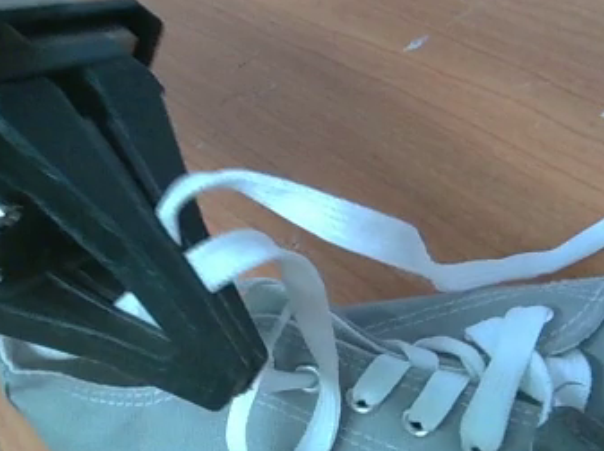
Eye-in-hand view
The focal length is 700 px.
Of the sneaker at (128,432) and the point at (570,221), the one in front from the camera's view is the sneaker at (128,432).
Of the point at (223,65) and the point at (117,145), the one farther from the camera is the point at (223,65).
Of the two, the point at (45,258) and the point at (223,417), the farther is the point at (223,417).
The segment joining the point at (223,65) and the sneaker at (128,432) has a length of twenty-three centimetres.
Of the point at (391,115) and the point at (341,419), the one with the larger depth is the point at (391,115).
